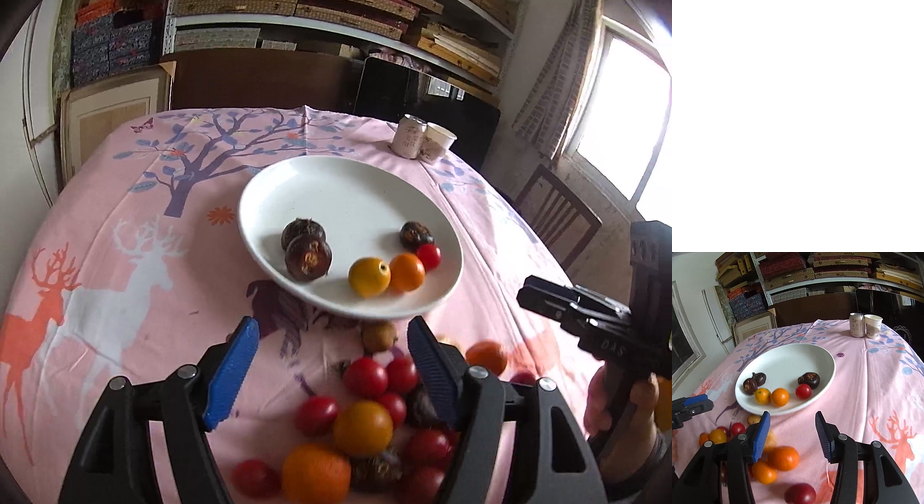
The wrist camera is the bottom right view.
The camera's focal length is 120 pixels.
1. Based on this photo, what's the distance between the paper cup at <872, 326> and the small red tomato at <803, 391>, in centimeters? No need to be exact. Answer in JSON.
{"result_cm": 36}
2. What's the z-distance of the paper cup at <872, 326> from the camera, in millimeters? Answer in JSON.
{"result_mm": 347}
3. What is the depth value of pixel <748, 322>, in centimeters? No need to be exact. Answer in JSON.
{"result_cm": 127}
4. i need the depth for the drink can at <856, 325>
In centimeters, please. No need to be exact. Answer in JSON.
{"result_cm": 38}
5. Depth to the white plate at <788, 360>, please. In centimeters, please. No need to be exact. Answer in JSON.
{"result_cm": 36}
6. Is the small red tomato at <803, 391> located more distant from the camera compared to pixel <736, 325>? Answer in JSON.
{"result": false}
